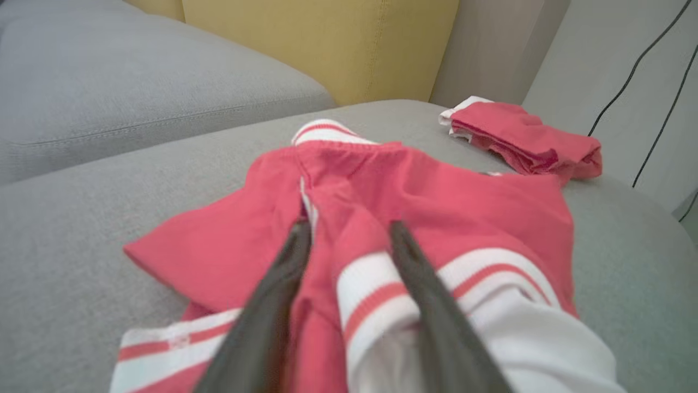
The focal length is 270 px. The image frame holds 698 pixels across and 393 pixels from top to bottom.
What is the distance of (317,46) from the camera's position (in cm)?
62.6

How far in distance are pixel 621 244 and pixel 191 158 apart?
0.40m

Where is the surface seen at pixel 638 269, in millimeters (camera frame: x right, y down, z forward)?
(247, 52, 214)

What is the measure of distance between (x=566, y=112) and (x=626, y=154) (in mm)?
196

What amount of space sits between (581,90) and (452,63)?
0.38 metres

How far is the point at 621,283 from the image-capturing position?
0.646ft

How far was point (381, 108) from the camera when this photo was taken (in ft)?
1.44

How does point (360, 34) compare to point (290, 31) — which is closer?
point (360, 34)

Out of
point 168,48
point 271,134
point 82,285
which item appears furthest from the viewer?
point 168,48

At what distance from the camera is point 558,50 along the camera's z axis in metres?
0.73

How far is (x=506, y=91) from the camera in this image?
2.226 ft

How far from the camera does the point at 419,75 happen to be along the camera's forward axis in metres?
0.69

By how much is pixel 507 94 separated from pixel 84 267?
854mm

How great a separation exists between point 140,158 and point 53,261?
12.2cm

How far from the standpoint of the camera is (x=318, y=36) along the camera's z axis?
0.61 m

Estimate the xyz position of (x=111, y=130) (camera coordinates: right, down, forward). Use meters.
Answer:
(-0.313, -0.103, 0.340)

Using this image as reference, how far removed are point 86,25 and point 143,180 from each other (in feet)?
2.70

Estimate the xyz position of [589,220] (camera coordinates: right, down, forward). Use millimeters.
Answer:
(236, 12, 254)

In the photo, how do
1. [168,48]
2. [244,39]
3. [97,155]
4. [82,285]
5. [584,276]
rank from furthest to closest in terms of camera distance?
[244,39] → [168,48] → [97,155] → [584,276] → [82,285]

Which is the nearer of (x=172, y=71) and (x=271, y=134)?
(x=271, y=134)

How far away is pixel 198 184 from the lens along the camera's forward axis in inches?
7.70

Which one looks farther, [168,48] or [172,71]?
[168,48]

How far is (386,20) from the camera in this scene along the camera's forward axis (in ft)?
1.74
